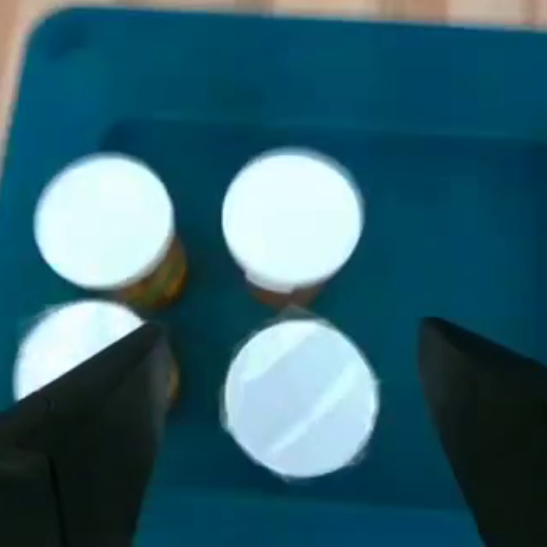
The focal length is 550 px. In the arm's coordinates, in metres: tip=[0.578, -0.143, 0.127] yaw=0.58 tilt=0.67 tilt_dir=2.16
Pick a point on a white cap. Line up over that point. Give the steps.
White cap: pixel (299, 387)
Where the gripper would land: (276, 373)
Offset right in the image ~ 0.007 m
Offset up in the image ~ -0.004 m
Image right, in the arm's axes = (cos(yaw), sin(yaw)) = (cos(0.58), sin(0.58)) = (0.836, 0.548)
Image up, in the arm's axes = (-sin(yaw), cos(yaw)) = (-0.548, 0.836)
Move = offset right * image right + offset up * image up = 0.007 * (0.836, 0.548) + (-0.004) * (-0.548, 0.836) = (0.008, 0.000) m
Target = tip + move = (0.578, -0.143) + (0.008, 0.000) = (0.586, -0.143) m
Distance to move = sqrt(0.008**2 + 0.000**2) = 0.008 m
Already lined up (within 0.02 m)? 0.008 < 0.02, so yes
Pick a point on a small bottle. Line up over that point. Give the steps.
Small bottle: pixel (292, 201)
Where the gripper would land: (276, 373)
Offset right in the image ~ 0.007 m
Offset up in the image ~ 0.054 m
Image right, in the arm's axes = (cos(yaw), sin(yaw)) = (cos(0.58), sin(0.58)) = (0.836, 0.548)
Image up, in the arm's axes = (-sin(yaw), cos(yaw)) = (-0.548, 0.836)
Move = offset right * image right + offset up * image up = 0.007 * (0.836, 0.548) + 0.054 * (-0.548, 0.836) = (-0.024, 0.049) m
Target = tip + move = (0.578, -0.143) + (-0.024, 0.049) = (0.554, -0.094) m
Distance to move = sqrt((-0.024)**2 + 0.049**2) = 0.055 m
Already lined up (within 0.02 m)? 0.055 >= 0.02, so no
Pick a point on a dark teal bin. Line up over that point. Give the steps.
Dark teal bin: pixel (532, 144)
Where the gripper would land: (276, 373)
Offset right in the image ~ 0.127 m
Offset up in the image ~ 0.112 m
Image right, in the arm's axes = (cos(yaw), sin(yaw)) = (cos(0.58), sin(0.58)) = (0.836, 0.548)
Image up, in the arm's axes = (-sin(yaw), cos(yaw)) = (-0.548, 0.836)
Move = offset right * image right + offset up * image up = 0.127 * (0.836, 0.548) + 0.112 * (-0.548, 0.836) = (0.045, 0.163) m
Target = tip + move = (0.578, -0.143) + (0.045, 0.163) = (0.623, 0.020) m
Distance to move = sqrt(0.045**2 + 0.163**2) = 0.169 m
Already lined up (within 0.02 m)? 0.169 >= 0.02, so no
